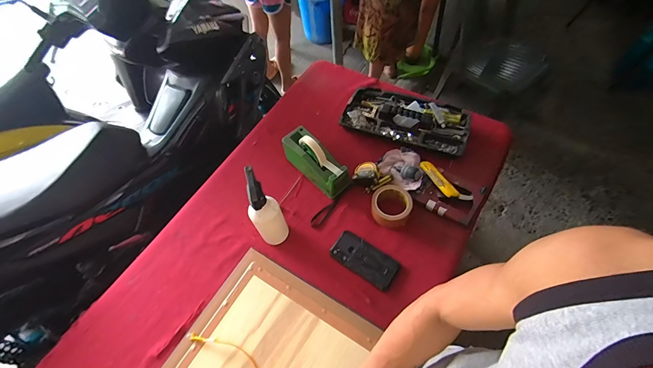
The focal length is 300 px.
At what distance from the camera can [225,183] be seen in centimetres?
90.6

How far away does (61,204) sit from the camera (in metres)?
0.883

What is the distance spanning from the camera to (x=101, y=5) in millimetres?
888

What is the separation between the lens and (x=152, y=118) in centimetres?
120.4

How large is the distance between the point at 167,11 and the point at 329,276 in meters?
1.015

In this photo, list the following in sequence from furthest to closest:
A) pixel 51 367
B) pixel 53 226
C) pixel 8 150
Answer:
pixel 8 150 → pixel 53 226 → pixel 51 367

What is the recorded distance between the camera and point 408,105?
93.9 centimetres

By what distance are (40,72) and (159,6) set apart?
70.0 centimetres

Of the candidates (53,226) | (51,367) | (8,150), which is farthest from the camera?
(8,150)

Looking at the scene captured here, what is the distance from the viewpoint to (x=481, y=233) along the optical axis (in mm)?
1644

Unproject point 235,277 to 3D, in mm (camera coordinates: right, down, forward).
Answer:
(-216, 222, 721)

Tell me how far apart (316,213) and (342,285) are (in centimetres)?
20.1

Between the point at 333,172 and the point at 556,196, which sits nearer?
the point at 333,172

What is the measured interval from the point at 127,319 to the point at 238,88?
2.731 ft

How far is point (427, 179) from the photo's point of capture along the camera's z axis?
31.79 inches

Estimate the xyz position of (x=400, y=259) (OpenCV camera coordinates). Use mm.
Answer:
(180, 184, 738)

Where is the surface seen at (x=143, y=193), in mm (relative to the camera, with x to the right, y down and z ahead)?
(-624, 32, 1033)

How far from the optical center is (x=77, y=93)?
2.222 meters

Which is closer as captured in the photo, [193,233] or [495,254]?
[193,233]

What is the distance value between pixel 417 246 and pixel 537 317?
20.06 inches

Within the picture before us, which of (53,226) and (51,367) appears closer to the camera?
(51,367)

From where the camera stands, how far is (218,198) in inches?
34.65

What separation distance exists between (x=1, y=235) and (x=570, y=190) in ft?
7.617
